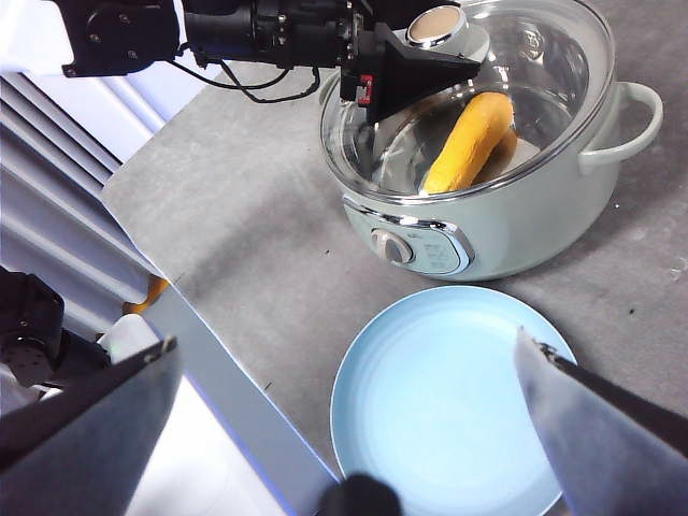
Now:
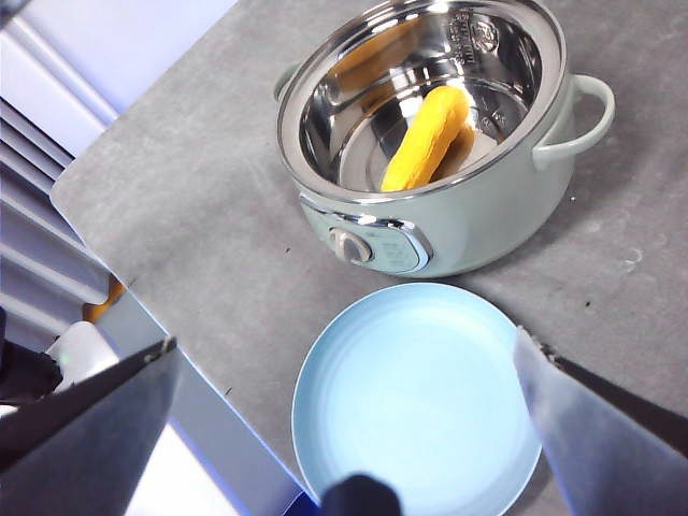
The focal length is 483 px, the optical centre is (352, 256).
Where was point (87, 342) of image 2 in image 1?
[136, 333]
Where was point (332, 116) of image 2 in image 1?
[376, 121]
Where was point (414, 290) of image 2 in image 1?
[453, 293]
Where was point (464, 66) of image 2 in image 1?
[509, 74]
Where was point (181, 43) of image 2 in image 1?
hidden
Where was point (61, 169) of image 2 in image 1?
[110, 173]
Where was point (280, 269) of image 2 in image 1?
[319, 270]
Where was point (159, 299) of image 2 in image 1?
[203, 296]
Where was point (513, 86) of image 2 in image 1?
[558, 94]
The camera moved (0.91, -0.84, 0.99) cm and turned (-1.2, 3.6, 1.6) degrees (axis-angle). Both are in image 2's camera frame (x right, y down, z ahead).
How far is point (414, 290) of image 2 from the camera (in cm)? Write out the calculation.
Match in image 1: (453, 293)
Lens distortion: small
Corrected for the turn = (453, 293) rotated by (1.2, -3.6, -1.6) degrees = (422, 280)
Parallax in y = 280 - 290 = -10 px
Pixels from centre = 280 - 256 = 24 px
Depth = (focal length * move down - pixels from centre * move ahead) / parallax = (483 * (-0.84) - 24 * 0.99) / (-10) = (-405.72 - 23.76) / (-10) = -429.48 / (-10) = 42.9 cm
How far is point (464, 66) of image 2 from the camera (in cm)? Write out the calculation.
Match in image 1: (509, 74)
Lens distortion: small
Corrected for the turn = (509, 74) rotated by (1.2, -3.6, -1.6) degrees = (472, 62)
Parallax in x = 472 - 464 = 8 px, too small to triangulate
Depth: about 45.6 cm
